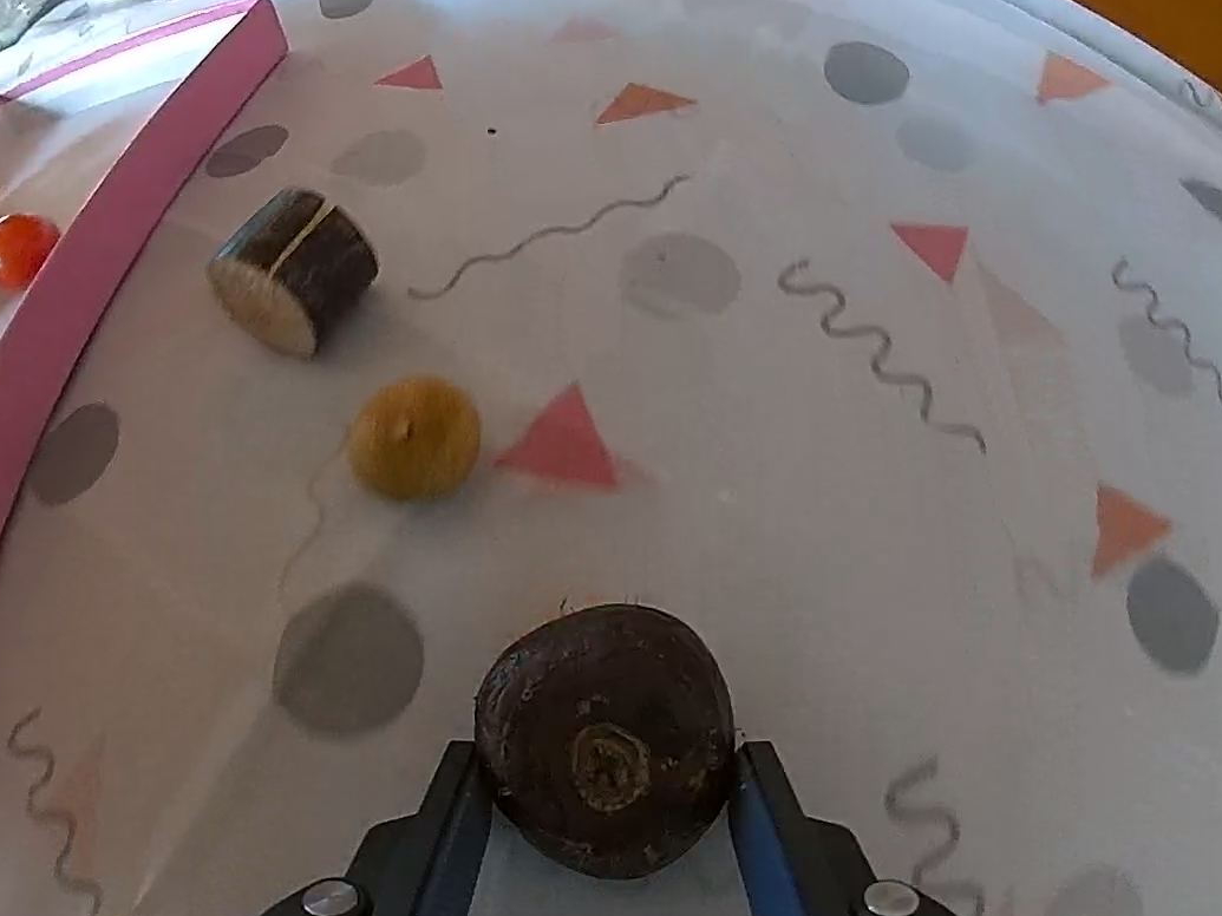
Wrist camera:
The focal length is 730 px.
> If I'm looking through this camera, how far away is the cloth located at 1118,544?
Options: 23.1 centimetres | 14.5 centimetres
14.5 centimetres
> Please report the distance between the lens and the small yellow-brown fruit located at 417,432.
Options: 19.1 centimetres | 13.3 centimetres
13.3 centimetres
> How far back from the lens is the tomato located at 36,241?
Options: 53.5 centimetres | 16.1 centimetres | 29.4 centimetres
16.1 centimetres
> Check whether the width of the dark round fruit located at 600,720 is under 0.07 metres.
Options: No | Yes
Yes
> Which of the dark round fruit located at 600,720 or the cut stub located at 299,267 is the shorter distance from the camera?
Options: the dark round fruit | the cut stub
the dark round fruit
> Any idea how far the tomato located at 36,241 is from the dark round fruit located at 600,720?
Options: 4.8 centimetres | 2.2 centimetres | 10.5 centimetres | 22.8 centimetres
22.8 centimetres
